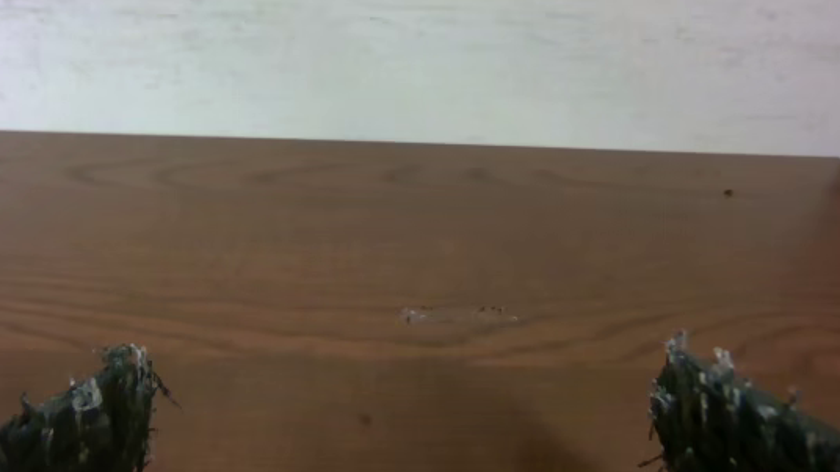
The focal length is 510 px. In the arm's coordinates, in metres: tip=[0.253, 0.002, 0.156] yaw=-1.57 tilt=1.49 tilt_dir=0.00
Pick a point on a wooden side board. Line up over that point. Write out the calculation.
Wooden side board: pixel (240, 253)
Where the gripper would land: below the image
Error right in the image: about -0.123 m
Error up in the image: about 0.279 m
Image right, in the arm's axes = (cos(yaw), sin(yaw)) = (cos(-1.57), sin(-1.57)) = (0.001, -1.000)
Image up, in the arm's axes = (-sin(yaw), cos(yaw)) = (1.000, 0.001)
Move = error right * image right + error up * image up = -0.123 * (0.001, -1.000) + 0.279 * (1.000, 0.001) = (0.279, 0.123) m
New position = tip + move = (0.253, 0.002) + (0.279, 0.123) = (0.532, 0.125) m
Distance to move = sqrt(0.279^2 + 0.123^2) = 0.305 m
Lined up before the move (within 0.02 m)? 0.305 >= 0.02, so no
